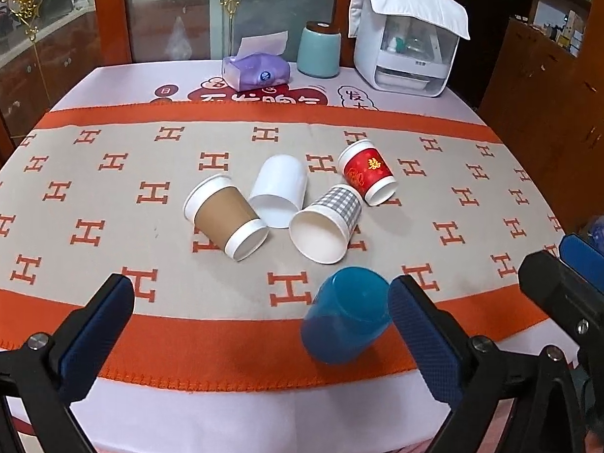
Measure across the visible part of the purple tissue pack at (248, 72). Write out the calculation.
Actual size ~ 15.6 cm
Endpoints: (222, 76), (289, 66)
Size in the image = sqrt((289 - 222)**2 + (76 - 66)**2) = 68 px
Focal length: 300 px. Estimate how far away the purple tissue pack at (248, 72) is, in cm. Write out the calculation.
Depth = focal length * actual size / size in the image = 300 * 15.6 / 68 = 68.8 cm
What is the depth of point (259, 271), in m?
0.340
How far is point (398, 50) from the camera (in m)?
0.621
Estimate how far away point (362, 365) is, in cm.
25.9
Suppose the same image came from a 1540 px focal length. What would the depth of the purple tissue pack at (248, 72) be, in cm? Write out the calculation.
Depth = focal length * actual size / size in the image = 1540 * 15.6 / 68 = 353.3 cm
